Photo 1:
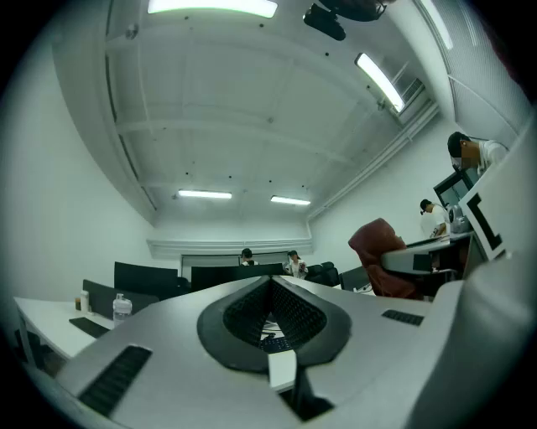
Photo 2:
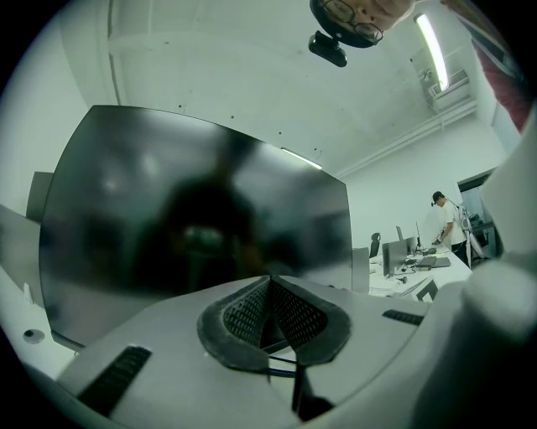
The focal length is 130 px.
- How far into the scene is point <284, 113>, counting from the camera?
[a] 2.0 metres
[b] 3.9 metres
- [a] 2.0 metres
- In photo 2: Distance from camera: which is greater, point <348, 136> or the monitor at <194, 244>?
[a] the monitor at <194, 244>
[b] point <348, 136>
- [b] point <348, 136>
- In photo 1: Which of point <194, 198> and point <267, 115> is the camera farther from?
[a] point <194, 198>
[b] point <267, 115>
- [a] point <194, 198>
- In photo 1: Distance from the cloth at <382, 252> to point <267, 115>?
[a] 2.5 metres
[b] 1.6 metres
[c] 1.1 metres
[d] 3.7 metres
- [a] 2.5 metres
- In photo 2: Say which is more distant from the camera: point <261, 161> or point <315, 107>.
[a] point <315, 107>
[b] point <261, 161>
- [a] point <315, 107>
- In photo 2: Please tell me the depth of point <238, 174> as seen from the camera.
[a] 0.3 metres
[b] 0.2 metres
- [b] 0.2 metres
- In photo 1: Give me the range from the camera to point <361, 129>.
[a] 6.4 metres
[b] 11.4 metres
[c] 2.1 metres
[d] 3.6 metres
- [c] 2.1 metres
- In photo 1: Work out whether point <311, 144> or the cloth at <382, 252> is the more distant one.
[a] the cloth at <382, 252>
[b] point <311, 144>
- [b] point <311, 144>
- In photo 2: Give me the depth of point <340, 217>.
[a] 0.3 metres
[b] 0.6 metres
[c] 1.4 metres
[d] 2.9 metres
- [a] 0.3 metres
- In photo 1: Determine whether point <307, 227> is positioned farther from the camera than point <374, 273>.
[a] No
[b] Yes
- [b] Yes
